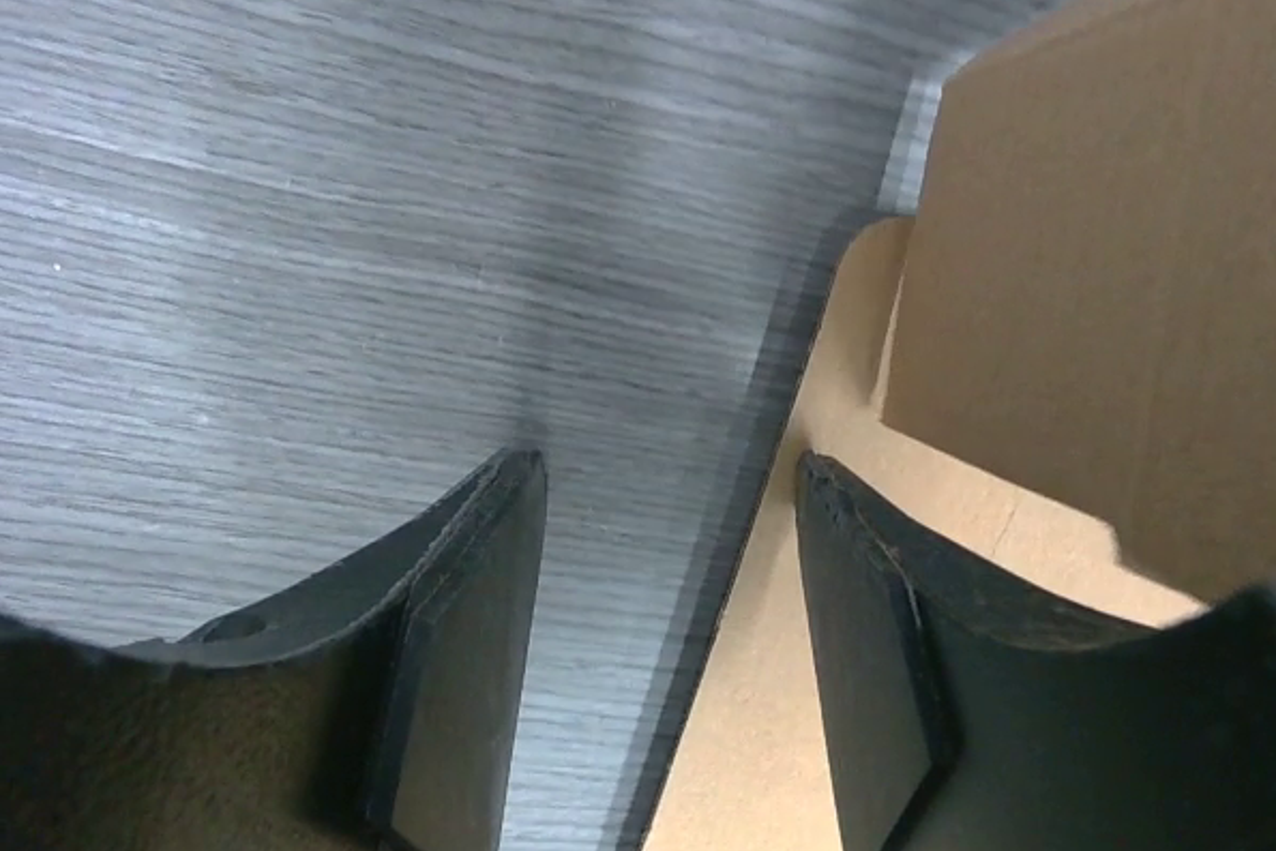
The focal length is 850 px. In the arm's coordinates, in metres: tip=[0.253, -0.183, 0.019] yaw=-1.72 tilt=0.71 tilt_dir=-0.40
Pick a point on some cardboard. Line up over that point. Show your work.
Cardboard: pixel (1135, 316)
Going straight down, the gripper lands at: (659, 466)
Gap right in the image: about 0.034 m
Gap up in the image: about 0.036 m
Image right, in the arm's axes = (cos(yaw), sin(yaw)) = (cos(-1.72), sin(-1.72)) = (-0.149, -0.989)
Image up, in the arm's axes = (-sin(yaw), cos(yaw)) = (0.989, -0.149)
Move = gap right * image right + gap up * image up = 0.034 * (-0.149, -0.989) + 0.036 * (0.989, -0.149) = (0.031, -0.039) m
New position = tip + move = (0.253, -0.183) + (0.031, -0.039) = (0.284, -0.222) m
Distance to move = sqrt(0.031^2 + (-0.039)^2) = 0.050 m
Already lined up (within 0.02 m)? 0.050 >= 0.02, so no
